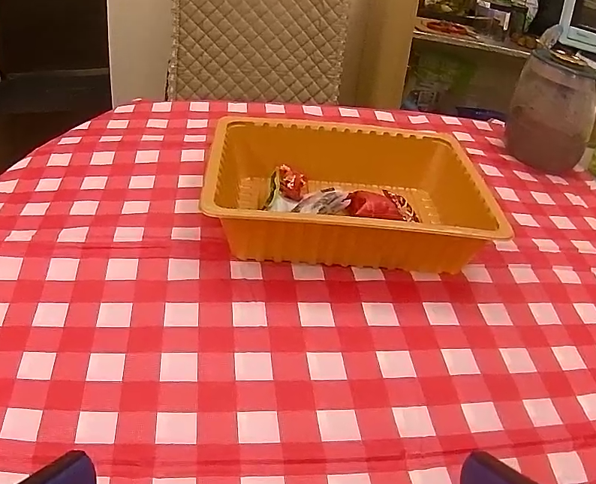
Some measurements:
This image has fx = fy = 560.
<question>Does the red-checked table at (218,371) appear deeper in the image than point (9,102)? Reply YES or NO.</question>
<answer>NO</answer>
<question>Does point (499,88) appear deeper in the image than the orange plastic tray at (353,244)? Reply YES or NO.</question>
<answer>YES</answer>
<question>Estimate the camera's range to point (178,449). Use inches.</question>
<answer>13.4 inches</answer>
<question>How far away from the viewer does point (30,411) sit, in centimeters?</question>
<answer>34.8 centimeters</answer>
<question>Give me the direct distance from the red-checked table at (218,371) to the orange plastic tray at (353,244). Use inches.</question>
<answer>6.6 inches</answer>
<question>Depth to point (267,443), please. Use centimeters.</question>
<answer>35.1 centimeters</answer>
